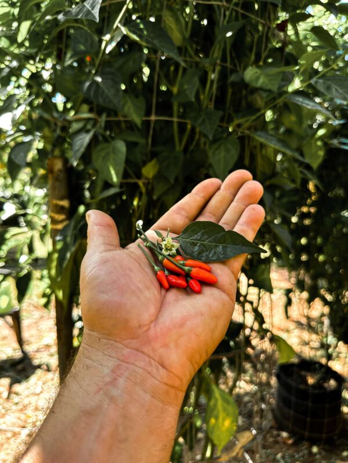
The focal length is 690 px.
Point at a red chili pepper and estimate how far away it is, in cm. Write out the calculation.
Position in the image: (157, 271)
Endpoints: (138, 243), (169, 288)
Span in pixels = √((169 - 138)² + (288 - 243)²) = 55 px
Real span ≈ 4.1 cm
Distance = focal length × real span / span in pixels = 690 × 4.1 / 55 = 51.4 cm
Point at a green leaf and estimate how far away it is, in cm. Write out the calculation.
Position in the image: (213, 242)
Endpoints: (176, 236), (264, 250)
Span in pixels = √((264 - 176)² + (250 - 236)²) = 89 px
Real span ≈ 6.9 cm
Distance = focal length × real span / span in pixels = 690 × 6.9 / 89 = 53.5 cm
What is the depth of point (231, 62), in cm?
59.2
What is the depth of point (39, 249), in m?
0.652
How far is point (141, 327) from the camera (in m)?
0.492
